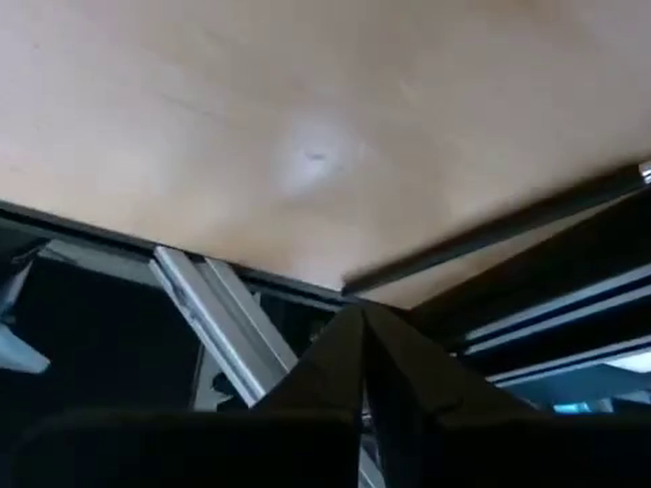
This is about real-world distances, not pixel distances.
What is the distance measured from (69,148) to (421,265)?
123mm

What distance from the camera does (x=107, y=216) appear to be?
150mm

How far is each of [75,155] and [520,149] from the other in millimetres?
120

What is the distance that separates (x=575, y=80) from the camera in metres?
0.093

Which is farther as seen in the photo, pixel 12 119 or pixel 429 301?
pixel 429 301

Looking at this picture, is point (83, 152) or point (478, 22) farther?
point (83, 152)

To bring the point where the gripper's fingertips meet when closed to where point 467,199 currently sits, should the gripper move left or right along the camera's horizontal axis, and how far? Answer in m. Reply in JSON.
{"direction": "right", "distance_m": 0.034}

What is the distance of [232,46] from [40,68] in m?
0.045

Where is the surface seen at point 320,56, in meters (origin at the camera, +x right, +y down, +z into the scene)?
(-0.001, -0.038, 0.090)

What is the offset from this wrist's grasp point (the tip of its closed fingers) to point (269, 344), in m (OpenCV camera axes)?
(-0.028, 0.017, 0.045)

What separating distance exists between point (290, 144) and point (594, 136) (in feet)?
0.244

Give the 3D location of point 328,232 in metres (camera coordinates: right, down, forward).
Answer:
(0.001, -0.004, 0.155)

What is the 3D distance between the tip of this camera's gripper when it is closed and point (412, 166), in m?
0.044

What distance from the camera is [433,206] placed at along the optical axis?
137 millimetres

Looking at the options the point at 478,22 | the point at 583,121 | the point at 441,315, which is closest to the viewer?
the point at 478,22

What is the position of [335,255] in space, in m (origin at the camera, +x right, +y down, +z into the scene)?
(0.004, 0.004, 0.169)

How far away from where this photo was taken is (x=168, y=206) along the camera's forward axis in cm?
14.3

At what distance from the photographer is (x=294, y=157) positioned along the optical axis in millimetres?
119

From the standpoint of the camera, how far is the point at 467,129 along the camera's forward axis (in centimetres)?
10.7

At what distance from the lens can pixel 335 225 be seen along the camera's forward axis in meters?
0.150

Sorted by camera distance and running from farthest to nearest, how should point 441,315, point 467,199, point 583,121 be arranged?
point 441,315, point 467,199, point 583,121

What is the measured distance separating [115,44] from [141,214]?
0.070m

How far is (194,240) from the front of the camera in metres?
0.163

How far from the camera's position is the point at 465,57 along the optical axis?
8.9 centimetres

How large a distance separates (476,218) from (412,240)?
0.024 metres

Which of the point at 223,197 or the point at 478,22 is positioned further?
the point at 223,197

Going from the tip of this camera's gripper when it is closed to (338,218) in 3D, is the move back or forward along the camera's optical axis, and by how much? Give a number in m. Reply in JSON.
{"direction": "forward", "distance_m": 0.037}
